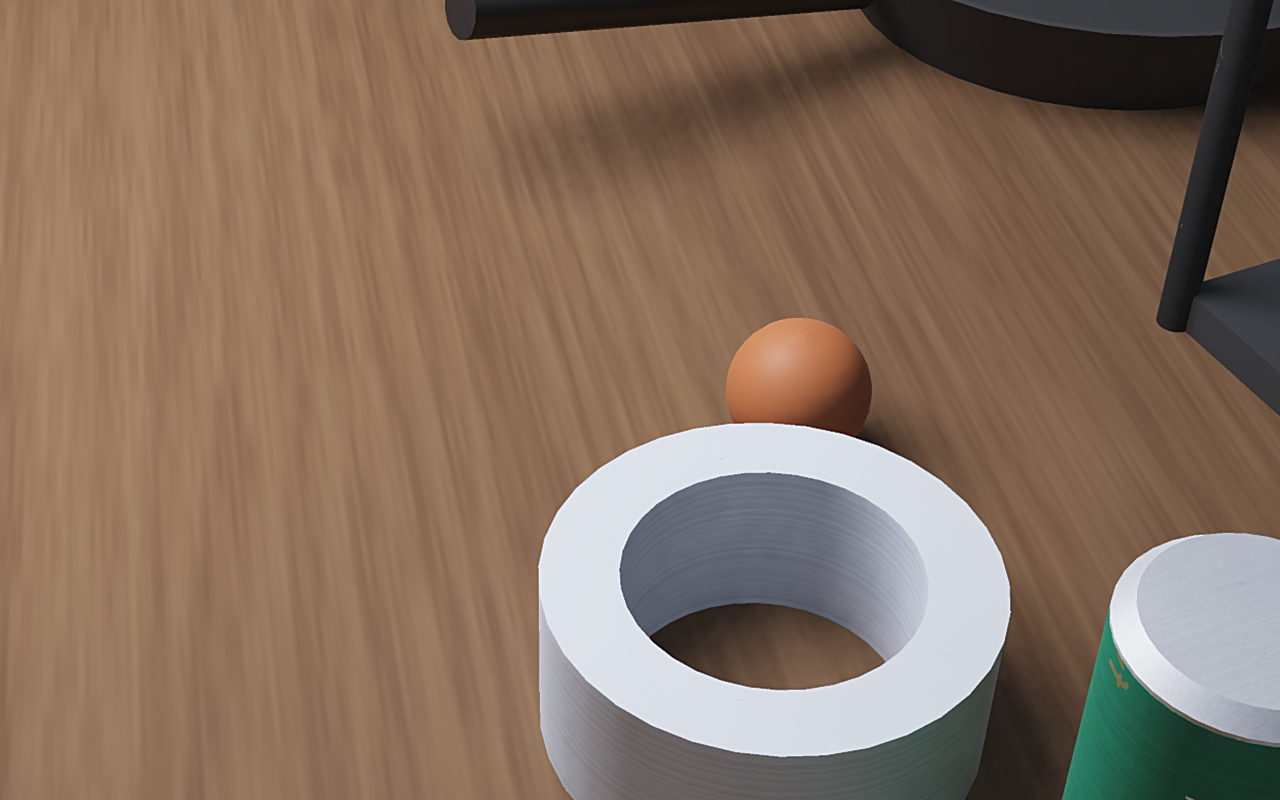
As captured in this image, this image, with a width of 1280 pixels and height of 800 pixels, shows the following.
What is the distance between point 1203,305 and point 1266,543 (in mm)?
274

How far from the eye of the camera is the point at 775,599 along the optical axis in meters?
0.56

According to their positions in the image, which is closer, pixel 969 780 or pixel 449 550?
pixel 969 780

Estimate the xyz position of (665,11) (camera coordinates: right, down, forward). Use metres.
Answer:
(0.009, -0.136, 0.711)

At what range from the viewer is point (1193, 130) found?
75.3 centimetres

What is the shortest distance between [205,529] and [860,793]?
21.2 centimetres

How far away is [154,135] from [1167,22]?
39.7cm

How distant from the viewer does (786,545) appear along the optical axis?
1.778 ft

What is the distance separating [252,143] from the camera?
729 millimetres

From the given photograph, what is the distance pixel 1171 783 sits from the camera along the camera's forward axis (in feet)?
1.20

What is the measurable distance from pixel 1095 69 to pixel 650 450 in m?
0.29

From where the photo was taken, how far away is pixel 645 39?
794 millimetres

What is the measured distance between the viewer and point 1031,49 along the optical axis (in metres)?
0.74

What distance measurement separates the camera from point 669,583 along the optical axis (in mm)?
540

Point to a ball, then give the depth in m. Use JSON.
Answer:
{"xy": [800, 378], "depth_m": 0.573}

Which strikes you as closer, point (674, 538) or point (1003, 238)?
point (674, 538)

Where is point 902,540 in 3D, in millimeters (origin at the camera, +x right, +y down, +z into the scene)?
(66, 36, 513)

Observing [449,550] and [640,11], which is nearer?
[449,550]
